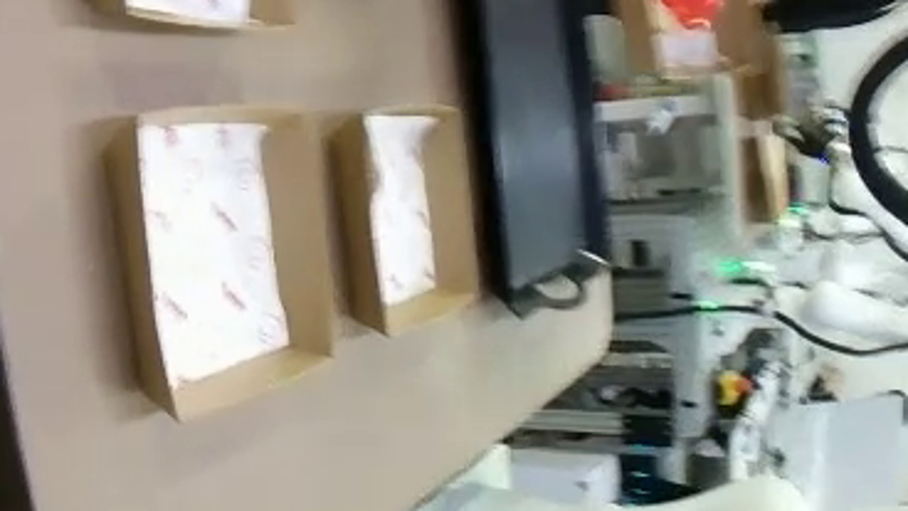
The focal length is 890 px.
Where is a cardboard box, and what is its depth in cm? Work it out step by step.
Location: (294, 156)
Edge pixels: (208, 110), (244, 399)
Size in the image = sqrt((244 - 208)^2 + (399 - 110)^2) = 291 px
Actual size ≈ 15.3 cm
Depth = focal length * actual size / size in the image = 890 * 15.3 / 291 = 46.8 cm
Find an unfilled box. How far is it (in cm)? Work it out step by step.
Location: (213, 213)
Edge pixels: (208, 110), (244, 399)
Size in the image = sqrt((244 - 208)^2 + (399 - 110)^2) = 291 px
Actual size ≈ 15.3 cm
Depth = focal length * actual size / size in the image = 890 * 15.3 / 291 = 46.8 cm
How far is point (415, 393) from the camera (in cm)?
67.3
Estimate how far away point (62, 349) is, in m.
0.391
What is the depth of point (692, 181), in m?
2.622
